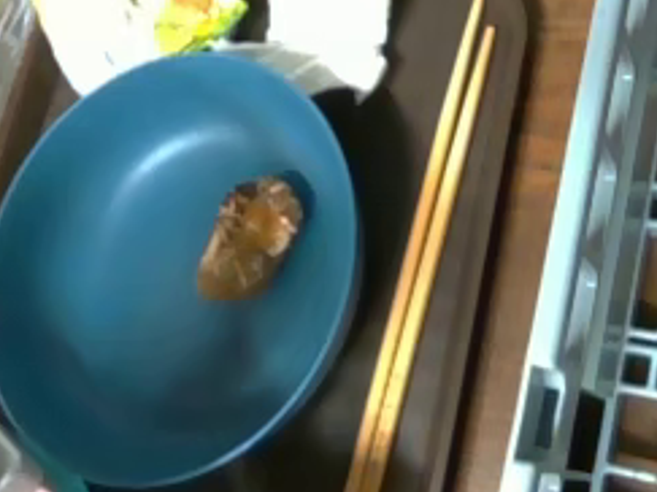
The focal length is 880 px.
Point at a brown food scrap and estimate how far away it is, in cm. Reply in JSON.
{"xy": [260, 214], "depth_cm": 41.4}
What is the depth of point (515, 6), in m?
0.414
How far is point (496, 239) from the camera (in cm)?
39.1
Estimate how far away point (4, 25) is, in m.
0.514
